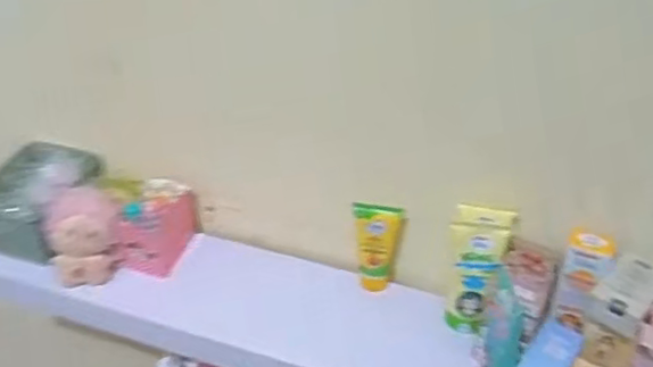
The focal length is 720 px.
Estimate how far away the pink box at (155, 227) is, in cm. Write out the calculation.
Opposite edges: (157, 178), (157, 277)
True span: about 11.9 cm
Span in the image = 277 - 178 = 99 px
Distance from the camera = focal length * true span / span in the image = 720 * 11.9 / 99 = 86.5 cm
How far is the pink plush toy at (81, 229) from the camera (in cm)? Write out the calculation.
Opposite edges: (82, 185), (82, 286)
True span: about 11.8 cm
Span in the image = 286 - 185 = 101 px
Distance from the camera = focal length * true span / span in the image = 720 * 11.8 / 101 = 84.1 cm
